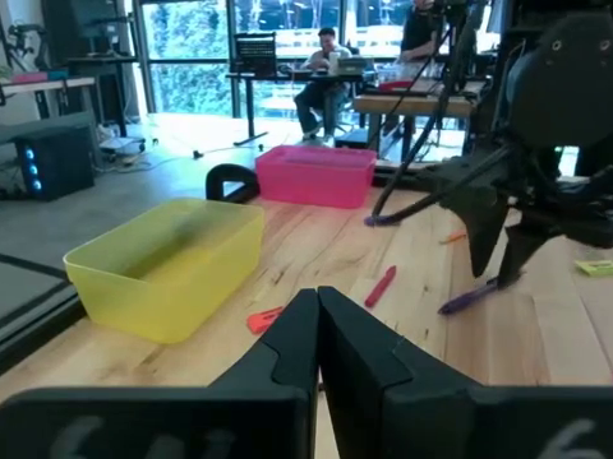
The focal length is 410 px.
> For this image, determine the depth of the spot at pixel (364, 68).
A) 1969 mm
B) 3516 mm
B
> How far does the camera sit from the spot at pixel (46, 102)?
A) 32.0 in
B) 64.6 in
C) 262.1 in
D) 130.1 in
D
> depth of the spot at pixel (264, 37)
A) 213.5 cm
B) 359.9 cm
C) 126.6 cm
B
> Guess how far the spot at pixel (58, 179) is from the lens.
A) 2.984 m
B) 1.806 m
A
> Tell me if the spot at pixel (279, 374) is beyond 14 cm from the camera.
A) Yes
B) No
B
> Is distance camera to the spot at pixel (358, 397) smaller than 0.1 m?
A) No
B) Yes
B
